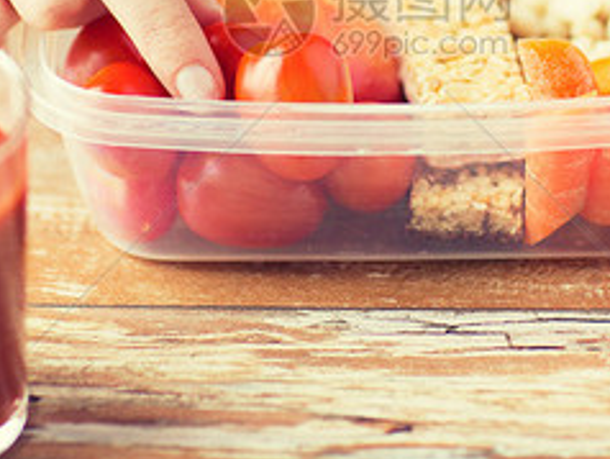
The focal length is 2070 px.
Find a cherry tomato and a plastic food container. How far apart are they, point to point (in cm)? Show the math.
Cherry tomato: pixel (247, 201), depth ≈ 51.6 cm
Plastic food container: pixel (426, 142), depth ≈ 51.1 cm
Gap across the image ≈ 4.7 cm
Depth gap = 51.6 − 51.1 = 0.5 cm
Total distance = √(gap across the image² + depth gap²) = √(4.7² + 0.5²) = 4.7 cm
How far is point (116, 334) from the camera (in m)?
0.506
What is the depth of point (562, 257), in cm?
53.5
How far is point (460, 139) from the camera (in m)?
0.510
